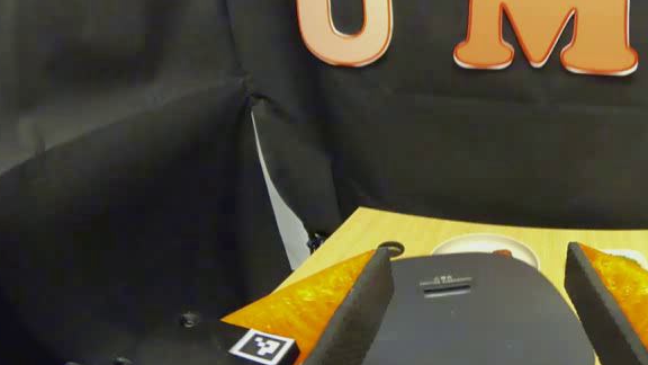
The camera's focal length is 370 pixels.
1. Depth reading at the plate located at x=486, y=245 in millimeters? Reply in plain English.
About 659mm from the camera.
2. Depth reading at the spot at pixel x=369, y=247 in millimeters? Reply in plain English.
About 781mm from the camera.
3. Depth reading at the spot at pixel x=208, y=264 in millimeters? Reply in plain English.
About 1033mm from the camera.
